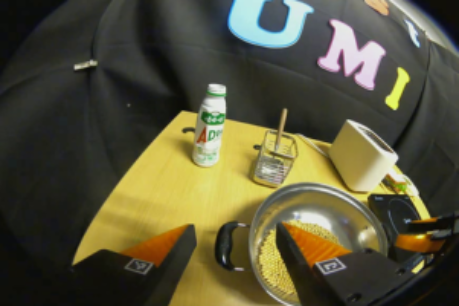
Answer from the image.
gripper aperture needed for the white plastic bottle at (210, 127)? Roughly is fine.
55 mm

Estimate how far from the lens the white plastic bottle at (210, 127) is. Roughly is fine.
319 mm

